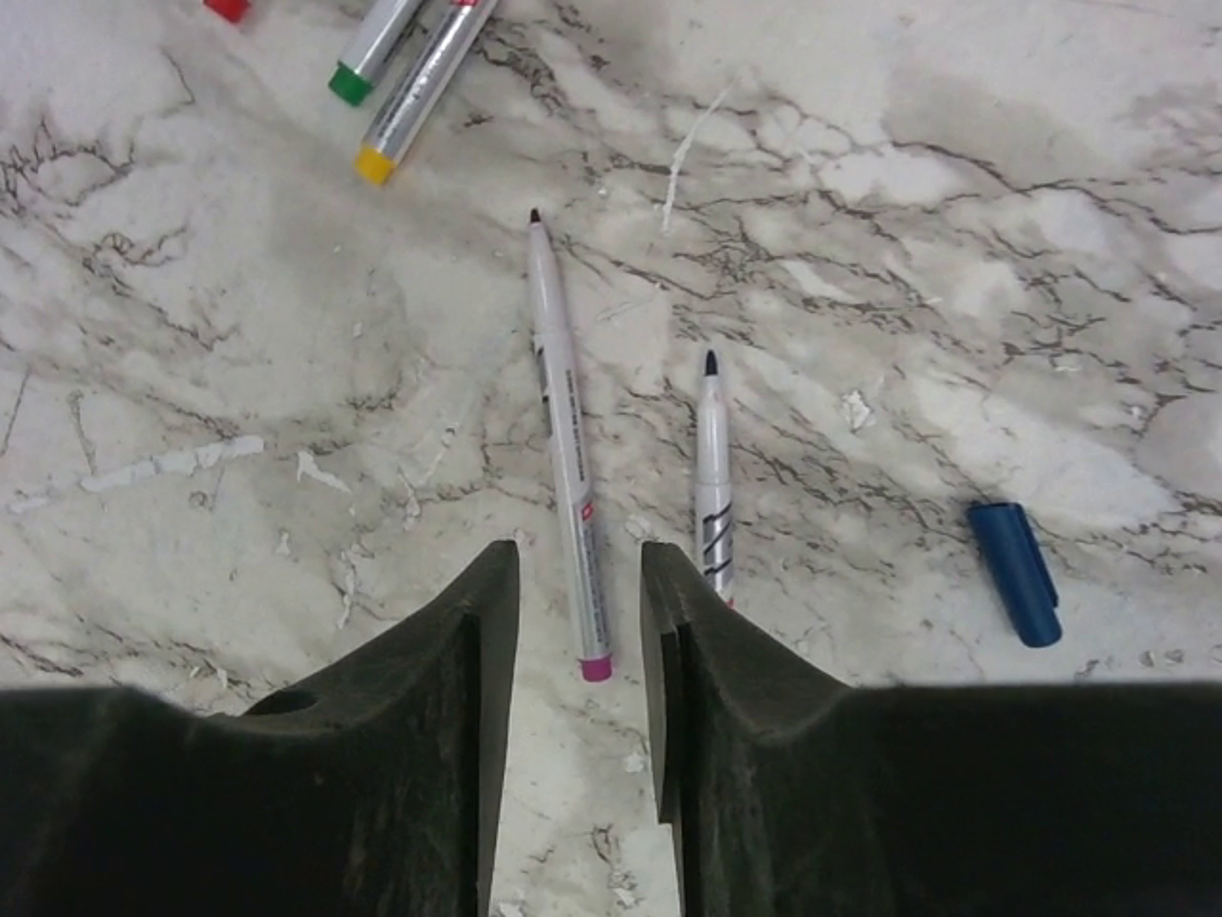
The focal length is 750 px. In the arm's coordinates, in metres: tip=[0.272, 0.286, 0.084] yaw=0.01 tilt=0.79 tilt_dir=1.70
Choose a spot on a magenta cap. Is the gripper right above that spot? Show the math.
Magenta cap: pixel (596, 669)
Where the gripper would land: (614, 502)
Gap right in the image ≈ -0.004 m
Gap up in the image ≈ -0.047 m
Image right, in the arm's axes = (cos(yaw), sin(yaw)) = (cos(0.01), sin(0.01)) = (1.000, 0.010)
Image up, in the arm's axes = (-sin(yaw), cos(yaw)) = (-0.010, 1.000)
Move = gap right × image right + gap up × image up = -0.004 × (1.000, 0.010) + (-0.047) × (-0.010, 1.000) = (-0.004, -0.047) m
Target = tip + move = (0.272, 0.286) + (-0.004, -0.047) = (0.268, 0.239) m
Distance to move = √((-0.004)² + (-0.047)²) = 0.047 m
Lined up (within 0.02 m)? 0.047 ≥ 0.02, so no
